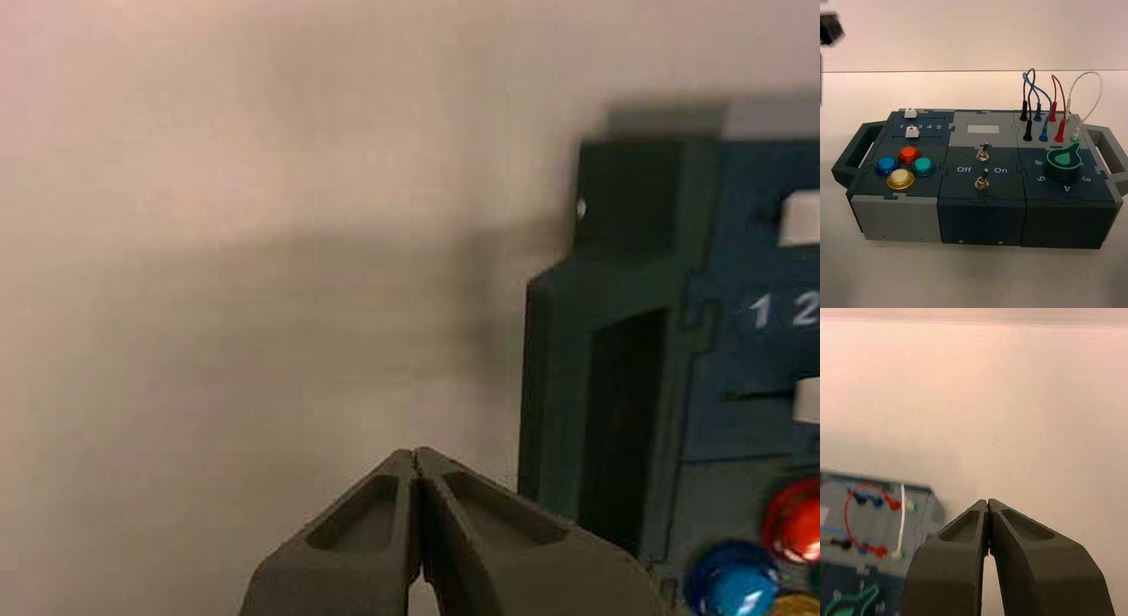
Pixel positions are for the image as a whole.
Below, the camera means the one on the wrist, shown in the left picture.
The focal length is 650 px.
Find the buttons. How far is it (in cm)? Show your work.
Pixel: (812, 519)
Edge pixels: (810, 477), (810, 565)
Size in pixels = 565 - 477 = 88 px
Physical size ≈ 3.0 cm
Distance from the camera = focal length * physical size / size in pixels = 650 * 3.0 / 88 = 22.2 cm
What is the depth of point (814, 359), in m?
0.212
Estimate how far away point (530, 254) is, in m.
0.281
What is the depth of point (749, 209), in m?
0.196
